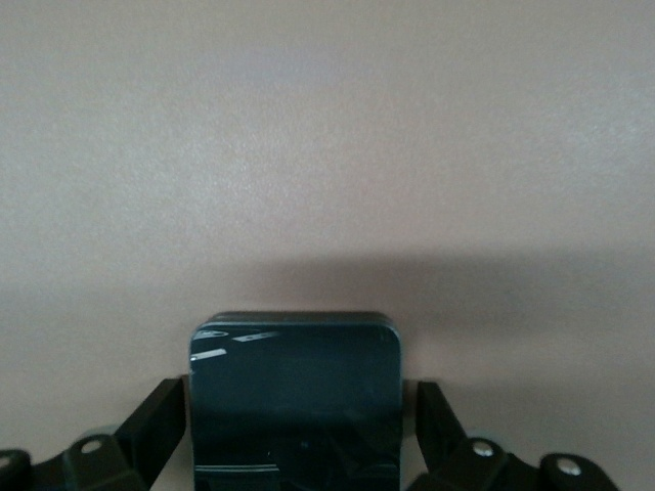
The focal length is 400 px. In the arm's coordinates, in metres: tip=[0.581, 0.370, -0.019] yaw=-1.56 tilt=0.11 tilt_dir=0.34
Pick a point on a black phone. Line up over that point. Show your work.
Black phone: at (297, 400)
Spot straight below the gripper: (304, 391)
Offset right in the picture: about 0.001 m
Offset up in the picture: about 0.008 m, ignoring height (the point only appears below the landing spot because of the viewpoint)
Picture right, in the arm's axes = (cos(yaw), sin(yaw)) = (cos(-1.56), sin(-1.56)) = (0.011, -1.000)
Picture up, in the arm's axes = (-sin(yaw), cos(yaw)) = (1.000, 0.011)
Move = offset right * picture right + offset up * picture up = 0.001 * (0.011, -1.000) + 0.008 * (1.000, 0.011) = (0.008, -0.001) m
New position = tip + move = (0.581, 0.370) + (0.008, -0.001) = (0.589, 0.369) m
Distance to move = sqrt(0.008^2 + (-0.001)^2) = 0.008 m
Lined up already (within 0.02 m)? 0.008 < 0.02, so yes
